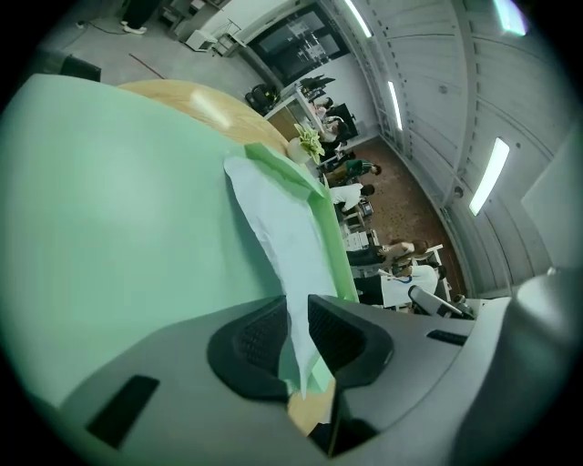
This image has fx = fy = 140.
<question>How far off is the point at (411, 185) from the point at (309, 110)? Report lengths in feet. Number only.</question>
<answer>10.8</answer>
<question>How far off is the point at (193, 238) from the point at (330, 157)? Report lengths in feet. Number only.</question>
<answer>15.9</answer>
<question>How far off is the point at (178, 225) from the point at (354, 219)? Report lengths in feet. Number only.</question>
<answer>12.0</answer>
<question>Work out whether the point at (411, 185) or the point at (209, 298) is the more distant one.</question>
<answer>point at (411, 185)</answer>
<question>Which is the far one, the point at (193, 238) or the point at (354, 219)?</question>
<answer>point at (354, 219)</answer>
